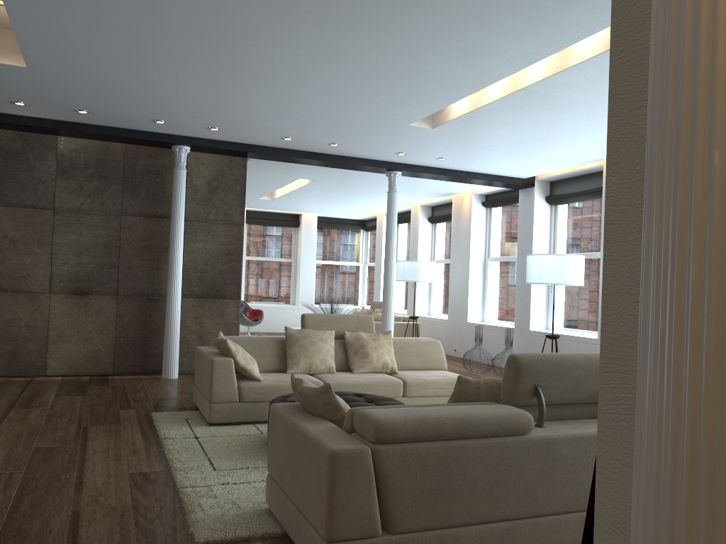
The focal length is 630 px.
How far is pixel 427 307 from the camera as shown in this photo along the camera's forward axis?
13330 mm

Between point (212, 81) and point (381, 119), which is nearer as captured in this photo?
point (212, 81)

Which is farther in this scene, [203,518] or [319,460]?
[203,518]

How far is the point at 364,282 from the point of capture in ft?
54.8

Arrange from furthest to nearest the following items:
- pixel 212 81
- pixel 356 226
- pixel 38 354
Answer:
pixel 356 226 → pixel 38 354 → pixel 212 81

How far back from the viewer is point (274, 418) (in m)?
3.30

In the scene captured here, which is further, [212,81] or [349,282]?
[349,282]

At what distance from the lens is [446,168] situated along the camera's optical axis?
912cm

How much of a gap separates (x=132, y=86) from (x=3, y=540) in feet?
13.7

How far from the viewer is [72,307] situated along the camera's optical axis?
762cm

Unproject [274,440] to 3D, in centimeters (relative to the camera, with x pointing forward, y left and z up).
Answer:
(329, 47, -88)

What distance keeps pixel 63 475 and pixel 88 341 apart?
4124 millimetres

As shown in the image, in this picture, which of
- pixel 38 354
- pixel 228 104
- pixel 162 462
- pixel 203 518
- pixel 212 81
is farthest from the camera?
pixel 38 354

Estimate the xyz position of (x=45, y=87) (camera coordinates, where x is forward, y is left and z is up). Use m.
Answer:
(5.94, 3.00, 1.75)

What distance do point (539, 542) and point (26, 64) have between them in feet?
17.4

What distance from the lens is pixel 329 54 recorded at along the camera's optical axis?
4780 millimetres

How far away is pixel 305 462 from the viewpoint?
2.77m

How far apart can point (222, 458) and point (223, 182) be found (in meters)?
4.78

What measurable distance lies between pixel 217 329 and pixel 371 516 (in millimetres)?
6038

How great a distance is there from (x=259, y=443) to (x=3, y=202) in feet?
15.7

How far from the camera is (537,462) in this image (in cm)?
289

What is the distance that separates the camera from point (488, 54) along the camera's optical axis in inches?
183

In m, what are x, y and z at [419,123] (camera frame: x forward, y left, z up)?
(6.82, -0.61, 1.61)
